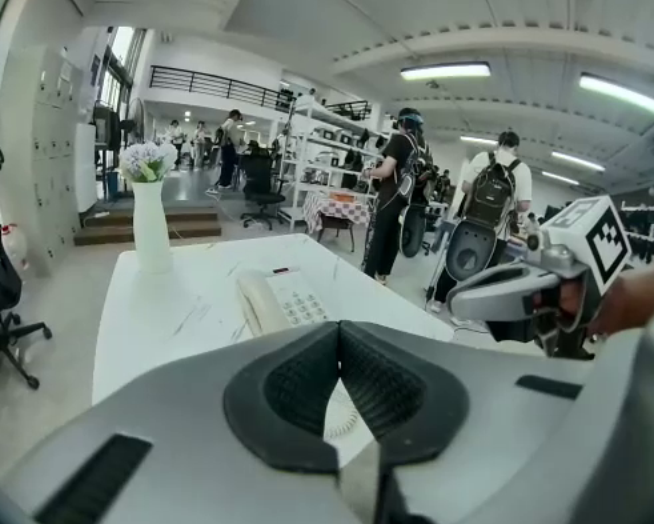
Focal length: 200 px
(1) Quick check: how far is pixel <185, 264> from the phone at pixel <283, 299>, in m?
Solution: 0.346 metres.
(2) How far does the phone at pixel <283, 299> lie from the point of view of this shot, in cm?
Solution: 41.9 centimetres.
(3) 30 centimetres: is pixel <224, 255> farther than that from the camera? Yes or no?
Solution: Yes.
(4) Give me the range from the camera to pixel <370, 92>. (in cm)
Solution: 328.7 centimetres.
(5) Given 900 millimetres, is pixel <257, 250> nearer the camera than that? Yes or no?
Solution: Yes.
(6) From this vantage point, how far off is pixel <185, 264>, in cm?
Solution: 53.2 centimetres.
